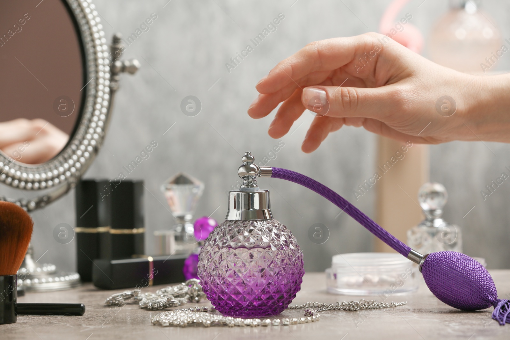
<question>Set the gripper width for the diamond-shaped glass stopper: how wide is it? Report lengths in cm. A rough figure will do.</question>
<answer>Approx. 3 centimeters</answer>
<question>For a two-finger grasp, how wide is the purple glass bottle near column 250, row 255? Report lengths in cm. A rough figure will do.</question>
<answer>Approx. 6 centimeters</answer>
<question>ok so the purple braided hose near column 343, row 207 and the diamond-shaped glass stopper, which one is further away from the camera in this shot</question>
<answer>The diamond-shaped glass stopper</answer>
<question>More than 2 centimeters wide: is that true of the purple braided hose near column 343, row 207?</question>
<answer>Nope</answer>
